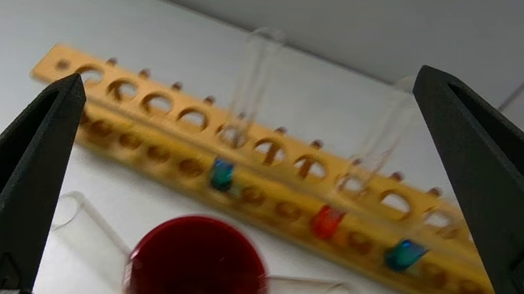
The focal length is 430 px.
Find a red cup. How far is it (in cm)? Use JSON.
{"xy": [196, 271], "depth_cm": 28.2}
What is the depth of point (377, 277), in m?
0.327
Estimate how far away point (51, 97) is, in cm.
11.1
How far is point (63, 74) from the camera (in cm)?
32.3
